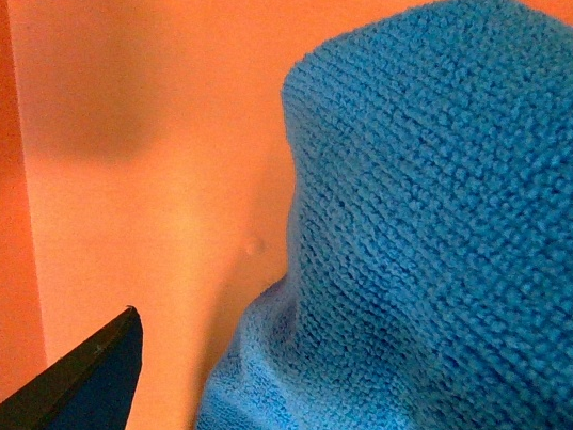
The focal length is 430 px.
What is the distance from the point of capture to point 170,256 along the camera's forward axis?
217mm

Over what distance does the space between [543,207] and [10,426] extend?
3.34 inches

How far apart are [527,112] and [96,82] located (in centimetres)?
20.8

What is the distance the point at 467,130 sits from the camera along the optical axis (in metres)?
0.067

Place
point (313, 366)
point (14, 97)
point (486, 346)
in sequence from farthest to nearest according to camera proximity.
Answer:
point (14, 97) > point (313, 366) > point (486, 346)

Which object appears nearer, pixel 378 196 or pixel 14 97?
pixel 378 196

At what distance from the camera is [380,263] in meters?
0.071

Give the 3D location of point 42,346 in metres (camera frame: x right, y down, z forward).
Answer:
(-0.125, 0.067, 0.212)

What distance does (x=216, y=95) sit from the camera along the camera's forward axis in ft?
0.708

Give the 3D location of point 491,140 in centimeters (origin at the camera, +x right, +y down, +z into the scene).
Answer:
(3.1, -1.1, 6.5)

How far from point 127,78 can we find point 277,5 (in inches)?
3.33

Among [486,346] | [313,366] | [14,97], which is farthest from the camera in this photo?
[14,97]

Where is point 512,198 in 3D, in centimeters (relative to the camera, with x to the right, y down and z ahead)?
(3.3, -0.2, 6.3)

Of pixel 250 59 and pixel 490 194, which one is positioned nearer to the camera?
pixel 490 194

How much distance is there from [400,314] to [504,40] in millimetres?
48

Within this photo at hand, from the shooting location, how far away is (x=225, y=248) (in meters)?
0.217

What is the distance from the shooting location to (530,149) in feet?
0.207

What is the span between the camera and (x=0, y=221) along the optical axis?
19.3cm

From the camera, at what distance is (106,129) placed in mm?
216

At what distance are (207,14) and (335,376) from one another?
0.195 metres

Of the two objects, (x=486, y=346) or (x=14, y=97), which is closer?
(x=486, y=346)

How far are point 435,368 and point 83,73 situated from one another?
0.218m

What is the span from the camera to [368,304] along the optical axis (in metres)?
0.073
